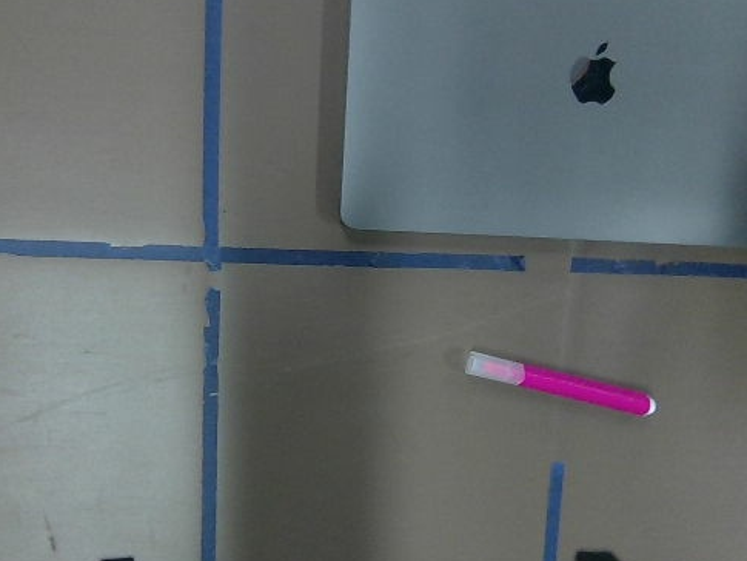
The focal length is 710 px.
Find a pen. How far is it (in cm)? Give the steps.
Position in the image: (558, 382)
Edge pixels: (467, 361), (657, 407)
Apparent span = √((657 − 467)² + (407 − 361)²) = 195 px
True span ≈ 13.5 cm
Depth = focal length × true span / apparent span = 710 × 13.5 / 195 = 49.2 cm
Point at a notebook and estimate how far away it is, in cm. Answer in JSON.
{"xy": [570, 90], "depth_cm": 44.6}
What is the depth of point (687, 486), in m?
0.500
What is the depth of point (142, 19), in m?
0.429
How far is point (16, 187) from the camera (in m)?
0.439
